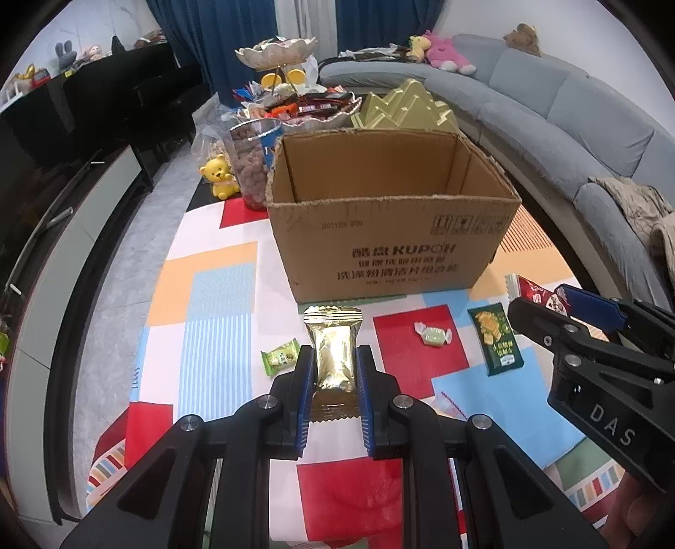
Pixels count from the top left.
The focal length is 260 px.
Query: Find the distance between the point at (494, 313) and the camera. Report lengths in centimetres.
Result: About 28.0 centimetres
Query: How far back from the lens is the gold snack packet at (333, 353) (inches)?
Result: About 4.6 inches
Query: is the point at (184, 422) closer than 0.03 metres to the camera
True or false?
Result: False
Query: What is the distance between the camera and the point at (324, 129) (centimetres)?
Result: About 43.3 centimetres
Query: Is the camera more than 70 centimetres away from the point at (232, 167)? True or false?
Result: False
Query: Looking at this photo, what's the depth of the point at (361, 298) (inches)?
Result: About 12.4 inches
